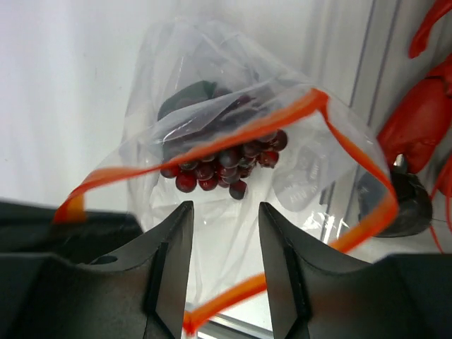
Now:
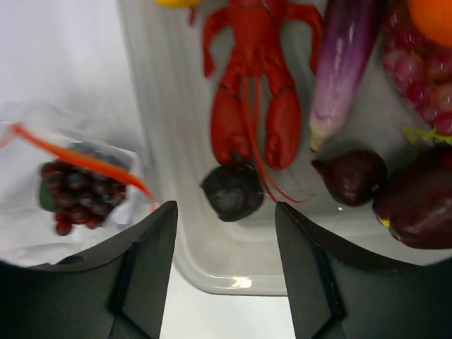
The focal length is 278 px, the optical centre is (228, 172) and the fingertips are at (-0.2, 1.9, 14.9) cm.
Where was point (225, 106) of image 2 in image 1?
[429, 106]
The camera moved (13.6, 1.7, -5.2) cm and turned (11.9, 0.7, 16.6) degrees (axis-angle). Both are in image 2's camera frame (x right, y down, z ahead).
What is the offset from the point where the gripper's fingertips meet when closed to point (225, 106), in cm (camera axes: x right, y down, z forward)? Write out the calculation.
Match in image 1: (429, 106)
Lens distortion: small
Without the rotation = (429, 106) rotated by (-11.9, -0.7, -16.6) degrees = (397, 114)
Parallax in x = 397 − 225 = 172 px
Pixels from centre = 397 − 228 = 169 px
Depth = (focal length × move right − pixels from centre × move ahead) / parallax = (278 × 13.6 − 169 × (-5.2)) / 172 = (3780.8 − (-878.8)) / 172 = 4659.6 / 172 = 27.1 cm
Right of the camera = (x − centre x) × depth / focal length = (225 − 228) × 27.1 / 278 = -0.3 cm
Down from the camera = (y − centre y) × depth / focal length = (106 − 172) × 27.1 / 278 = -6.4 cm
From the fingertips = (right, down, depth) − fingertips = (-0.3, -6.4, 27.1) − (-0.2, 1.9, 14.9) = (-0.1, -8.3, 12.2) cm
Between the fingers? no
